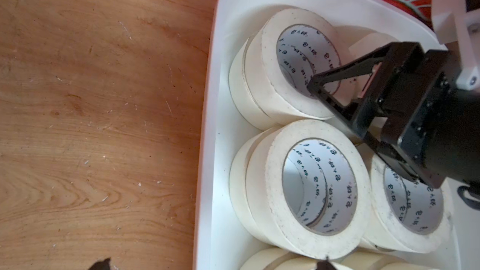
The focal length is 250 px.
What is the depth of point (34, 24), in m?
0.256
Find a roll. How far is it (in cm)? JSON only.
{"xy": [307, 175], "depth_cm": 28.2}
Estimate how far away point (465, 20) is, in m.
0.197
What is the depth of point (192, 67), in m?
0.298
